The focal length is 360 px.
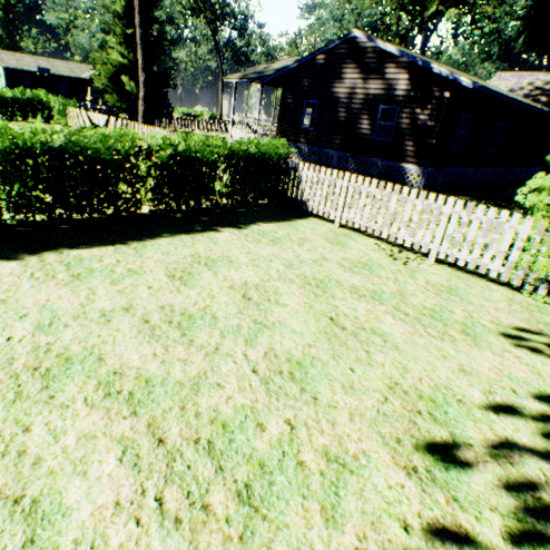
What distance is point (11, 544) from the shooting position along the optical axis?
206cm

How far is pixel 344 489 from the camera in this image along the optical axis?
278 cm

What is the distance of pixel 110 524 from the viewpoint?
2.25 meters

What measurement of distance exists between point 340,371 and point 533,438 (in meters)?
1.83

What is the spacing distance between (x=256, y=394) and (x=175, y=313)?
168 cm

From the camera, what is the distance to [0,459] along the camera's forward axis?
249cm

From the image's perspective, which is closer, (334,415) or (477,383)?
(334,415)

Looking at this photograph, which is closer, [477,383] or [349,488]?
[349,488]

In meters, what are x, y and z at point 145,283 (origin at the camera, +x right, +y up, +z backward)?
(-1.95, -0.12, -5.18)

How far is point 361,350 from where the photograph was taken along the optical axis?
4486mm

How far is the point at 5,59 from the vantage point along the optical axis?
47147mm

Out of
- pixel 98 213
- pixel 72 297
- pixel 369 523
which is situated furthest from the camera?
pixel 98 213

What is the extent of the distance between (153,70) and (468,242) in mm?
33212

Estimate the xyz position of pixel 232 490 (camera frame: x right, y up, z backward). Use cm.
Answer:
(-32, -155, -261)

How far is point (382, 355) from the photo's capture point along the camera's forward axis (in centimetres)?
445

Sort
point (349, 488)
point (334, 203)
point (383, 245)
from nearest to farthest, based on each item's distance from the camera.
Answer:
1. point (349, 488)
2. point (383, 245)
3. point (334, 203)

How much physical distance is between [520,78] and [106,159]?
195 ft

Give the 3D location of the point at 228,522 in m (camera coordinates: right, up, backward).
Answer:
(-0.32, -1.64, -2.41)

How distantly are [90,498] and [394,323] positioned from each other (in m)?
4.17

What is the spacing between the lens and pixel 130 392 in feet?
10.7

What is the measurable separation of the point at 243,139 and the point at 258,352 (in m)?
7.28

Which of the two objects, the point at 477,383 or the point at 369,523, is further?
the point at 477,383

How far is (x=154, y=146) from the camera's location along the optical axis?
7.66 meters
